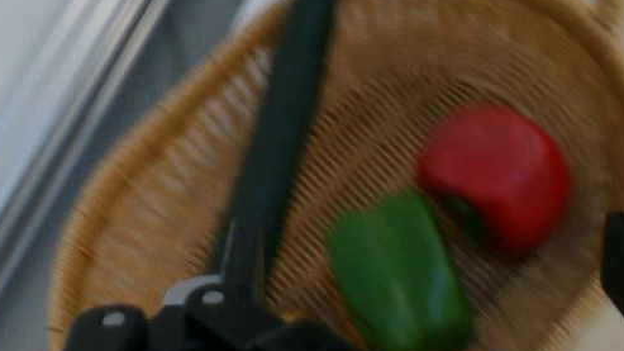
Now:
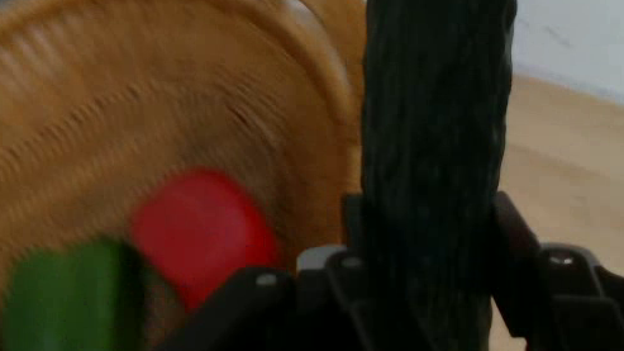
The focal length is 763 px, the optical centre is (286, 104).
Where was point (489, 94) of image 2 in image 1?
out of view
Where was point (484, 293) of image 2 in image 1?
out of view
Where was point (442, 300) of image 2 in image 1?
out of view
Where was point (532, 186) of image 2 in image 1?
out of view
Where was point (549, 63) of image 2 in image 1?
out of view
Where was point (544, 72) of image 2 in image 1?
out of view
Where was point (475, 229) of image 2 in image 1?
out of view
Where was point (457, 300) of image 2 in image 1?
out of view
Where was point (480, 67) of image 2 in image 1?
out of view
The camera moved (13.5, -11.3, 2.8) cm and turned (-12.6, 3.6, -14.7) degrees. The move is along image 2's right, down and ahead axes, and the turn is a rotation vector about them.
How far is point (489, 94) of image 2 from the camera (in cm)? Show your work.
In image 1: out of view, so can't triangulate
Estimated depth ~ 15.4 cm
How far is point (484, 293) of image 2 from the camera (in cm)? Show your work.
In image 1: out of view, so can't triangulate
Estimated depth ~ 16.4 cm
